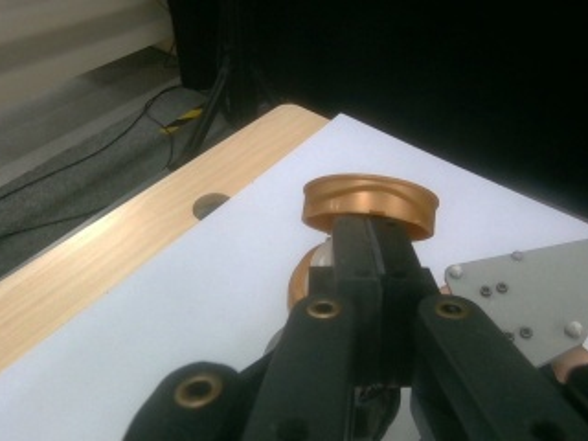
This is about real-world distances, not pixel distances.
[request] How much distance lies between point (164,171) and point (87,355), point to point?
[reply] Approx. 1265 millimetres.
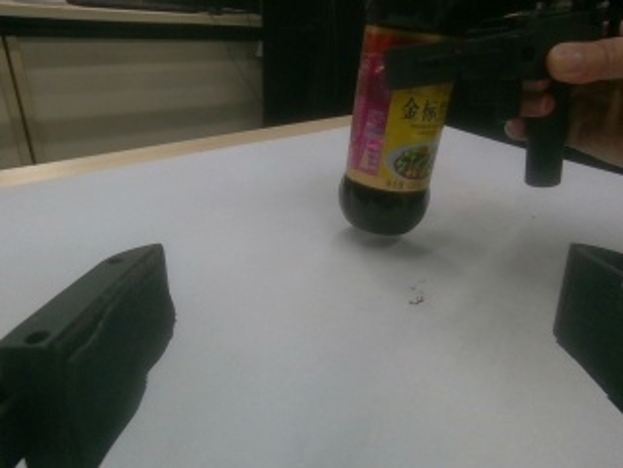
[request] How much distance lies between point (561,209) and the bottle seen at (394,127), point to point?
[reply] Approx. 256 millimetres.
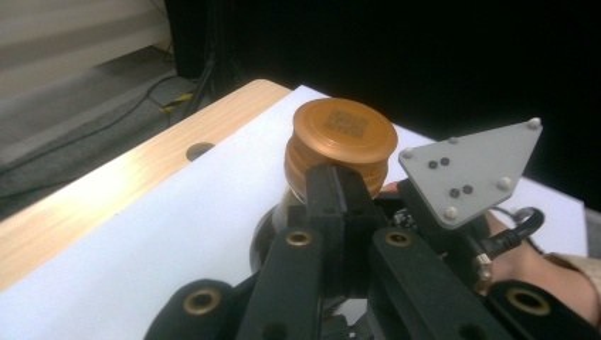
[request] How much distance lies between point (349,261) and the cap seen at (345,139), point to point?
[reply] Approx. 41 millimetres.
